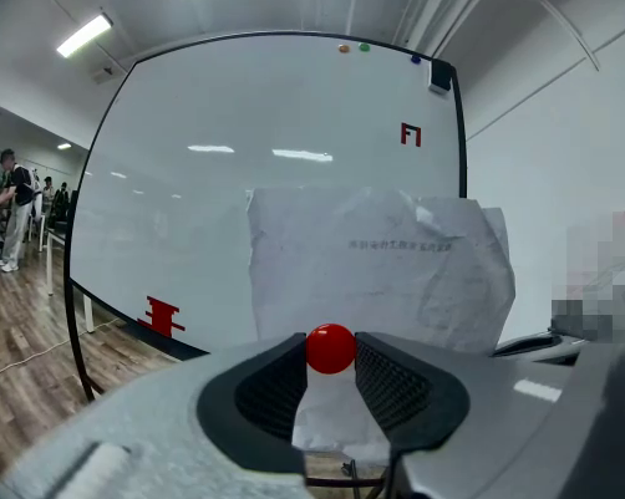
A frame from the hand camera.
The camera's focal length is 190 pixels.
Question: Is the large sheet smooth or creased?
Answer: The sheet is creased and wrinkled.

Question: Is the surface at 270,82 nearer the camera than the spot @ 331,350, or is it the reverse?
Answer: the spot @ 331,350

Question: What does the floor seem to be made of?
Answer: Wood or wood-look planks.

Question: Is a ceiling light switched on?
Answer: Yes, one is lit.

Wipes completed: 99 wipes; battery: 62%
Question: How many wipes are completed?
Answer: 99 wipes

